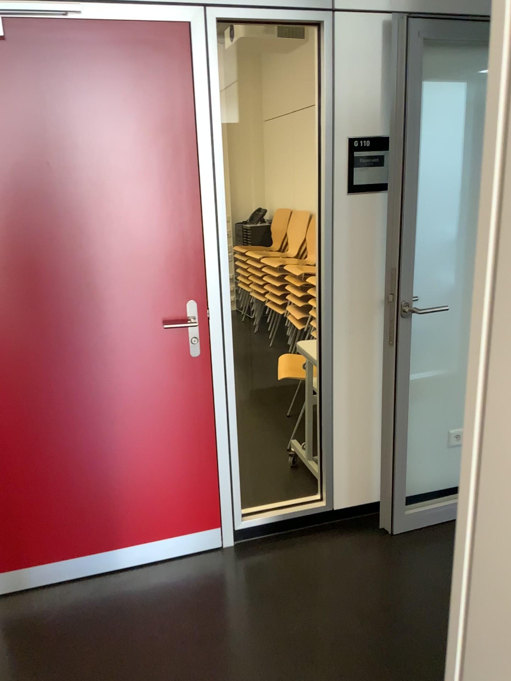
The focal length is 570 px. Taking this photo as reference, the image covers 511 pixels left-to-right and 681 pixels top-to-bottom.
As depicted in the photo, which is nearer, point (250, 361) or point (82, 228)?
point (82, 228)

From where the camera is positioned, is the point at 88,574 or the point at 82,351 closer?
the point at 82,351

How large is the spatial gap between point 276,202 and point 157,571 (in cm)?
247

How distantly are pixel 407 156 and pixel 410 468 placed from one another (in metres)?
1.39

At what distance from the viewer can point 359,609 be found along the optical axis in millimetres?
2107

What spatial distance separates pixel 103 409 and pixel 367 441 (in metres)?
1.18

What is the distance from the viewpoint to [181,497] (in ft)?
7.82

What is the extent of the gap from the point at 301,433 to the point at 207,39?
208 cm

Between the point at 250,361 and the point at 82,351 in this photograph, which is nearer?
the point at 82,351

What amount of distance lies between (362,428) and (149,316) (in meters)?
1.09

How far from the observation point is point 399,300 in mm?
2391

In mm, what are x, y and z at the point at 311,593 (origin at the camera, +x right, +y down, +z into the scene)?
(221, 1010, 2197)

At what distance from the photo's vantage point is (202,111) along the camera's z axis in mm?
1991

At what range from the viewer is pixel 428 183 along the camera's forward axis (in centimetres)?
233

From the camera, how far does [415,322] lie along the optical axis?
2.49 meters

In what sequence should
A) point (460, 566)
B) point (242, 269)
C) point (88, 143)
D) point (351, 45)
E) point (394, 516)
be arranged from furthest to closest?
1. point (242, 269)
2. point (394, 516)
3. point (351, 45)
4. point (88, 143)
5. point (460, 566)

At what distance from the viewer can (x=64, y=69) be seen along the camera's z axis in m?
1.85

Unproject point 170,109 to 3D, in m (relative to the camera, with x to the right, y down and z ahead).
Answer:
(-0.29, -0.78, 1.98)

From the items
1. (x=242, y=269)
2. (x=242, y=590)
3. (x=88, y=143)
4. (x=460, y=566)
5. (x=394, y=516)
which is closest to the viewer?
(x=460, y=566)

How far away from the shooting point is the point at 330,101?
85.2 inches

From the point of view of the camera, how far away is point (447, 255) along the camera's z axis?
2.47 metres

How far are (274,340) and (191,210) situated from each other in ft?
9.00

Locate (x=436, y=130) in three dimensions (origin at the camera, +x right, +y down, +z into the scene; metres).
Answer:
(0.74, -0.82, 2.29)
